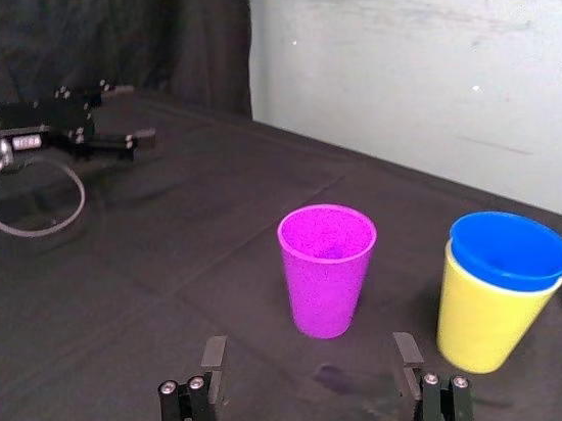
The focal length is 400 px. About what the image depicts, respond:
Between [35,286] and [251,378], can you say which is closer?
[251,378]

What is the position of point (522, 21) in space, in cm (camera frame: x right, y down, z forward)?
(35.4, -27.6, 59.0)

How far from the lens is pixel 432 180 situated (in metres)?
0.49

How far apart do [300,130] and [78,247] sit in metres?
0.68

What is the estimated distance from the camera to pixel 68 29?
0.73 m

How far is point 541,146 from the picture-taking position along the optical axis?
0.64 m

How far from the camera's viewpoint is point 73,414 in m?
0.24

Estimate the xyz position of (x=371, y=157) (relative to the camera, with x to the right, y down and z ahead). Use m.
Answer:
(0.122, -0.071, 0.544)

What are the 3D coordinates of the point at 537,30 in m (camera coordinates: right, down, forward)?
(0.371, -0.260, 0.581)

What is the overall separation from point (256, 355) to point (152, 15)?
2.513ft

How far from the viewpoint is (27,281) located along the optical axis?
0.35 meters

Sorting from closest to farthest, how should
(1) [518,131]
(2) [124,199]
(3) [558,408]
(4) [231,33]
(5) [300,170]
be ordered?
(3) [558,408] → (2) [124,199] → (5) [300,170] → (1) [518,131] → (4) [231,33]

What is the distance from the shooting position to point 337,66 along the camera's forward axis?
83.7 cm

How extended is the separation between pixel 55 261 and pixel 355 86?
0.65 meters

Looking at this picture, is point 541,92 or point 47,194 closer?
point 47,194

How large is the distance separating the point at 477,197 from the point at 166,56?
706 millimetres

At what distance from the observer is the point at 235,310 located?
31.6cm

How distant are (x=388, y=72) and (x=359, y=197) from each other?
1.336 feet

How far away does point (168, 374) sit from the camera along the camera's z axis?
26.7 centimetres

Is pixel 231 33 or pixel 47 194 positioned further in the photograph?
pixel 231 33

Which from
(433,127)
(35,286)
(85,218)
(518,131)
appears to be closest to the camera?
(35,286)

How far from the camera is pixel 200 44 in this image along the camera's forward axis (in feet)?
2.91

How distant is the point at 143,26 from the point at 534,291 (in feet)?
2.75
